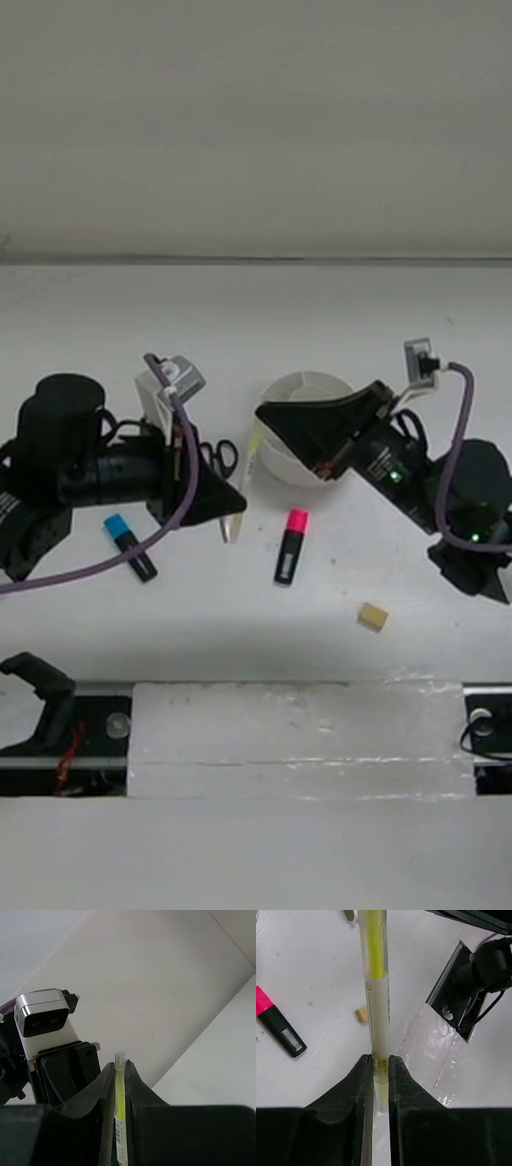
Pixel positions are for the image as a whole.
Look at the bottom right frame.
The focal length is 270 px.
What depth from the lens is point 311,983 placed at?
410 millimetres

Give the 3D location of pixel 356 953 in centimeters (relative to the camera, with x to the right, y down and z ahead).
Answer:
(-4.7, -14.4, 46.2)

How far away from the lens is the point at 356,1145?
6.6 centimetres

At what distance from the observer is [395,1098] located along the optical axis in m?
0.09

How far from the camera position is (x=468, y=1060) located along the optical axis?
0.55 m

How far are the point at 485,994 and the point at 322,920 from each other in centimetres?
39.5

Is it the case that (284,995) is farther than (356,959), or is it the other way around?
(356,959)

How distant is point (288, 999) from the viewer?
0.39 meters

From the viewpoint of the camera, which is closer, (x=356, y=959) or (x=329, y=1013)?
(x=329, y=1013)

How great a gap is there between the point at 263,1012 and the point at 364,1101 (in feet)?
1.02

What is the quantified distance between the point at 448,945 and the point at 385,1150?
436 mm

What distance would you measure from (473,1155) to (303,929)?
44.8 cm

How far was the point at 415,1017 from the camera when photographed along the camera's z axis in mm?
503

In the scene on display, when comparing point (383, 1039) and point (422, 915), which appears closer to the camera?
point (383, 1039)

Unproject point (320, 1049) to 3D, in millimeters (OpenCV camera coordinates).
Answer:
(-92, 16, 398)

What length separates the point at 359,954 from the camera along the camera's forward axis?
465mm

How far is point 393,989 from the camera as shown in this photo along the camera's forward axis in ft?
1.60
